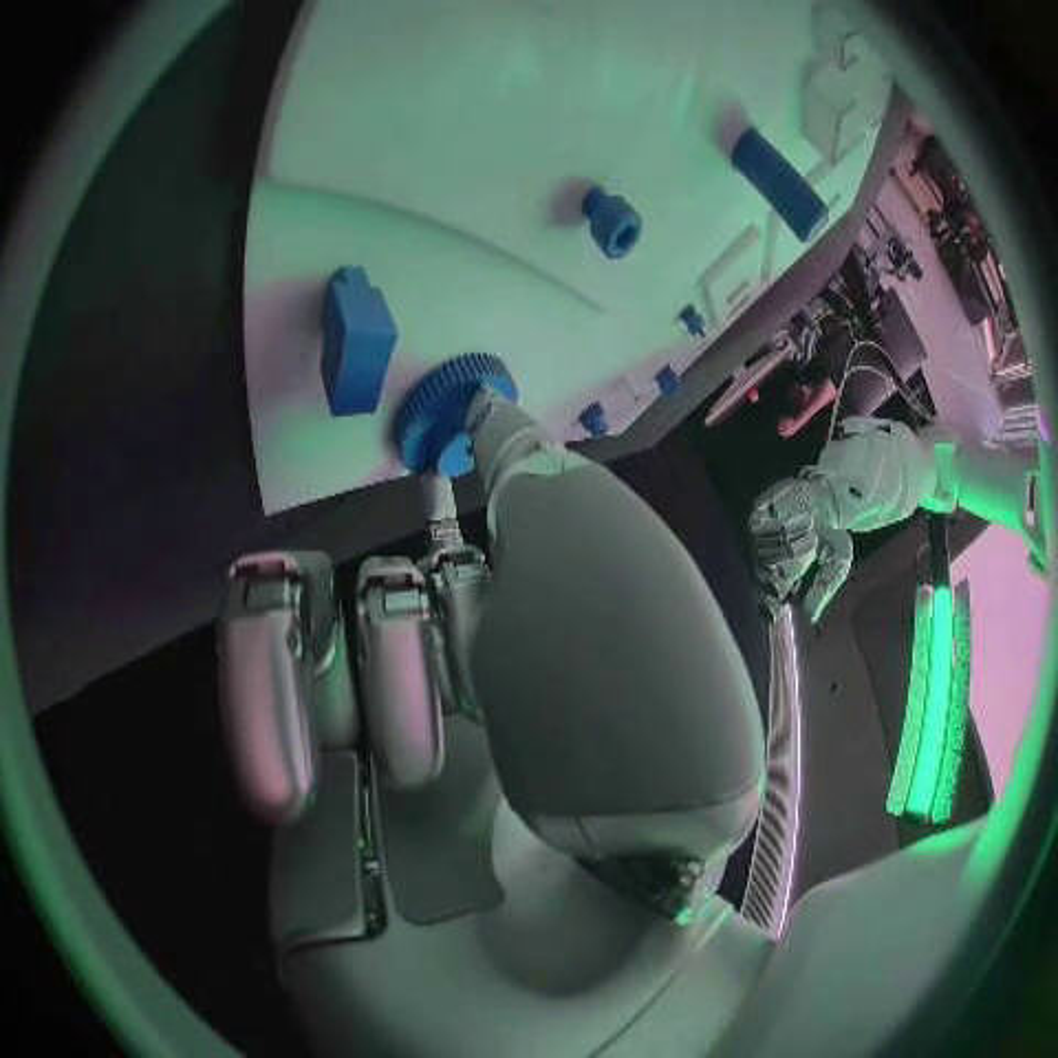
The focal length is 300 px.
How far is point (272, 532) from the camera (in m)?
0.13
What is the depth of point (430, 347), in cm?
9.8
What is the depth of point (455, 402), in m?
0.12
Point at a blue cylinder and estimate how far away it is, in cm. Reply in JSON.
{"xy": [616, 225], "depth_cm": 6.0}
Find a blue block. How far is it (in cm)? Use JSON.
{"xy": [358, 325], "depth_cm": 5.1}
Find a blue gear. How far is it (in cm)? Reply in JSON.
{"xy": [428, 428], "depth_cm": 11.7}
